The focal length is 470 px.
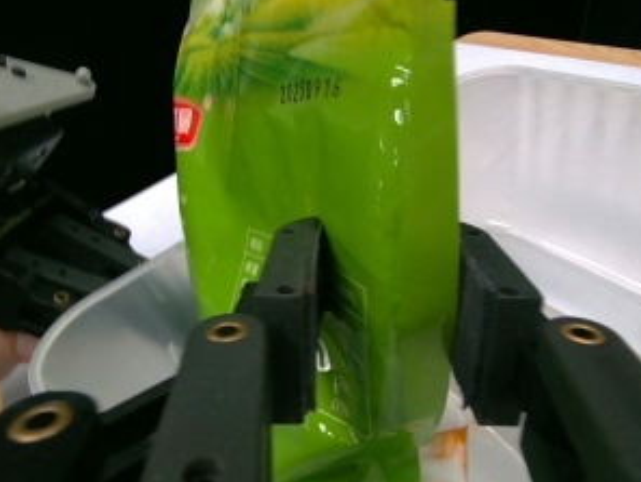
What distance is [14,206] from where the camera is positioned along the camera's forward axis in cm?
18.3

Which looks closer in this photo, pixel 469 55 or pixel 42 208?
pixel 42 208

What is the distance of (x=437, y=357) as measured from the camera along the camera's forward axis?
0.087m

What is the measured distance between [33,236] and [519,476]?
206 mm

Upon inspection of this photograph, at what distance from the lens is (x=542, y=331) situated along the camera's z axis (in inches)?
2.70

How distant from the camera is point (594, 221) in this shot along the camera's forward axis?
8.62 inches

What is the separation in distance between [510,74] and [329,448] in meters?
0.189

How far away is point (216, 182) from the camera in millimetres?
145

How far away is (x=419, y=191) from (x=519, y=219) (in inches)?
8.05

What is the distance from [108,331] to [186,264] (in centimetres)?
3.5

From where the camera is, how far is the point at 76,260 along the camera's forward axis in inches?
7.74

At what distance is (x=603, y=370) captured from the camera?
0.059 metres

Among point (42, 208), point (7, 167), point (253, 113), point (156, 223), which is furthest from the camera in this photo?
point (156, 223)

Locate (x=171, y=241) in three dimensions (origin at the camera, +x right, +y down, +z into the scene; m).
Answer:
(-0.107, 0.000, 0.341)

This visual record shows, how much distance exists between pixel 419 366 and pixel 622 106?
0.161 metres

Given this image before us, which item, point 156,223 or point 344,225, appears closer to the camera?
point 344,225

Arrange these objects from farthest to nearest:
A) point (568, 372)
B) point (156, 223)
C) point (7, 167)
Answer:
point (156, 223)
point (7, 167)
point (568, 372)

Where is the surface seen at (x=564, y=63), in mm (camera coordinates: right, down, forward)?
(218, -158, 409)

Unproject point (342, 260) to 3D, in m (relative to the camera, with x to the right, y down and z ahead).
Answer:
(0.004, 0.004, 0.091)

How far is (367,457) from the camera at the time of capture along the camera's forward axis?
0.100 metres

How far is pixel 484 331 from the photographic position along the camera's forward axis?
0.075 metres

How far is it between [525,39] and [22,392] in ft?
1.804

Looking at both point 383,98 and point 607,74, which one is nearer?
point 383,98
